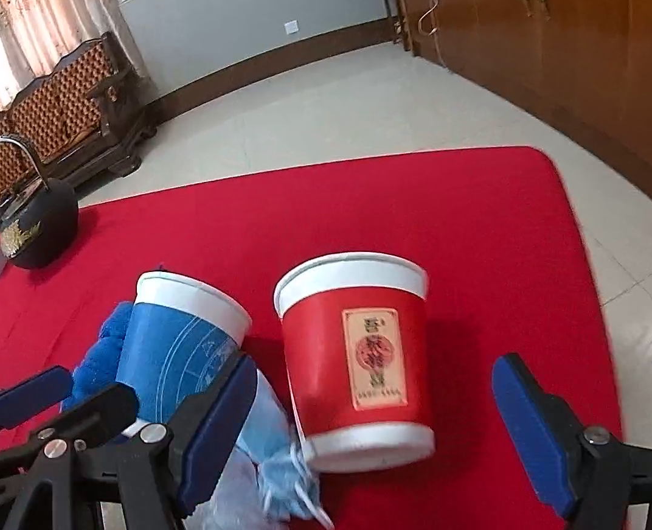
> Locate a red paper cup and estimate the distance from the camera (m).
(364,362), 0.135 m
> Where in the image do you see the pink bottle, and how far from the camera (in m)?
I can't answer that: there isn't a pink bottle in the photo.
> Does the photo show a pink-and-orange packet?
no
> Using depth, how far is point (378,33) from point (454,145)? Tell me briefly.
About 1.707 m apart.
